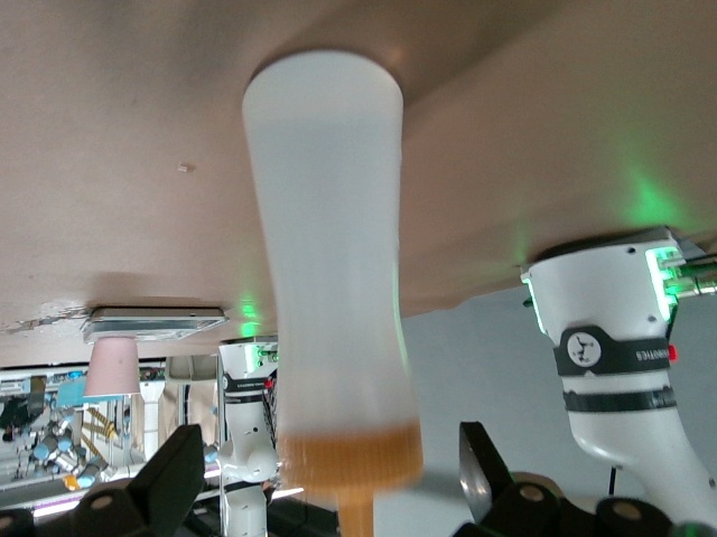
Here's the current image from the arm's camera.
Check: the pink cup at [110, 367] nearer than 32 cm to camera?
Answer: no
